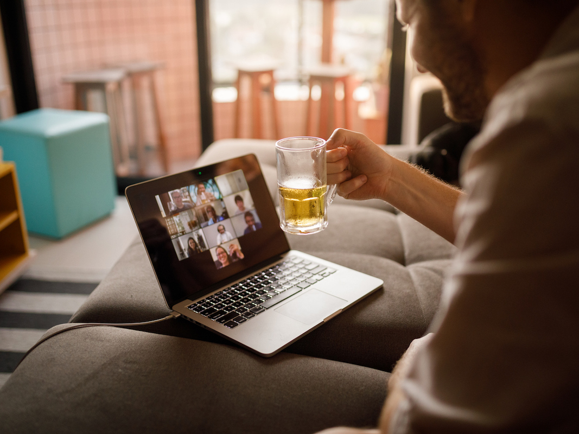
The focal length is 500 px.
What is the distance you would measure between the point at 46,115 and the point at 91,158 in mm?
370

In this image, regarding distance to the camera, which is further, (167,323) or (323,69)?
(323,69)

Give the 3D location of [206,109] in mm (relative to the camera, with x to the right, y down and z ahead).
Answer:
(-580, -750, 3482)

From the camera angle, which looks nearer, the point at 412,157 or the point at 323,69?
the point at 412,157

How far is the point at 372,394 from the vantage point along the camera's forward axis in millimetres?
829

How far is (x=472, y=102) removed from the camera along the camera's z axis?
765 mm

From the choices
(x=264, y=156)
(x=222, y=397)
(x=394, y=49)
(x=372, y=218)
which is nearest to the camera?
(x=222, y=397)

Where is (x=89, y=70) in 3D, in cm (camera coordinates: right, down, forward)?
(-142, -104, 353)

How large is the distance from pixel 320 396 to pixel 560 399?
420 mm

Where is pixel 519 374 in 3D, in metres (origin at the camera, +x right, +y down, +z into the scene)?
(0.22, 0.15, 0.47)

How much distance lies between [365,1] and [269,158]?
195 centimetres

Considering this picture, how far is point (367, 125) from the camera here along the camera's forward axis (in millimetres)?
3848

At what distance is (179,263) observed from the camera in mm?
1047

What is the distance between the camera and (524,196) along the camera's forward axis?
18.0 inches

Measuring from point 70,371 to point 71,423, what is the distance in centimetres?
12

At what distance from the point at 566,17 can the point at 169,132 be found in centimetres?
351

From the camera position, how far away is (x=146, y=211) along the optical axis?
1.02 metres

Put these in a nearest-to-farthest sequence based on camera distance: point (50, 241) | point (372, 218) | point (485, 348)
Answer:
point (485, 348), point (372, 218), point (50, 241)

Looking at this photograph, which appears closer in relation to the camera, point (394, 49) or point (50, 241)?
point (50, 241)

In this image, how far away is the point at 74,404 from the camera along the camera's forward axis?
773mm

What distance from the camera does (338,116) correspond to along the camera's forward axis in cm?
372

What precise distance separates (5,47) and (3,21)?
0.16 metres

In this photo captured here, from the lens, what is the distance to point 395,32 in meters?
3.17
